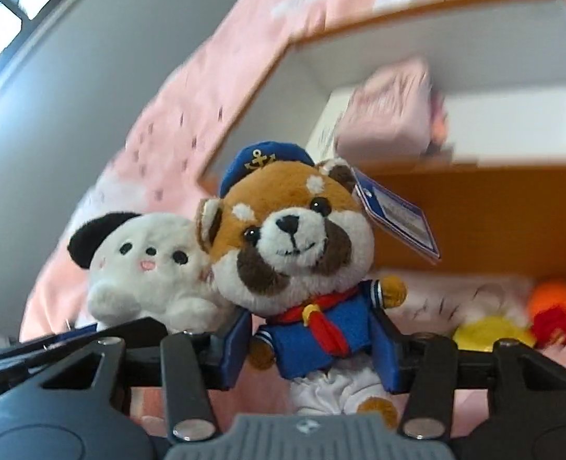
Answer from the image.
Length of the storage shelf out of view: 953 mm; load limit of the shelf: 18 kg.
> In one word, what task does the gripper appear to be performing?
Grasping
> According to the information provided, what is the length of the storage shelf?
953 mm
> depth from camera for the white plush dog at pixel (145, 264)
0.171 metres
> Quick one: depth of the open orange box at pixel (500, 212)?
0.189 metres
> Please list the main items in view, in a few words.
Two plush toys, an open box, a pink item, patterned pink fabric, a gripper
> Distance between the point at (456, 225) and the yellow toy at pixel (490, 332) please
0.084 metres
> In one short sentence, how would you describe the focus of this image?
The image is somewhat soft, and the background is noticeably blurred.
